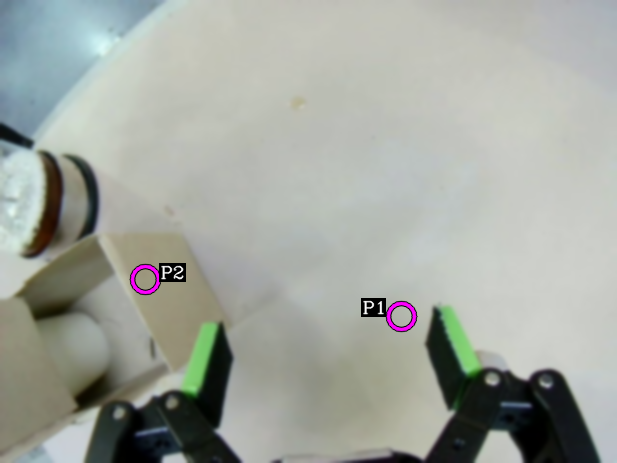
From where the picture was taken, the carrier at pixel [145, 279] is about 17.7 centimeters away.
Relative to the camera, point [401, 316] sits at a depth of 23.0 centimeters.
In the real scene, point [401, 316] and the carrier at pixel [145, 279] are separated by 16.5 centimeters, point to point.
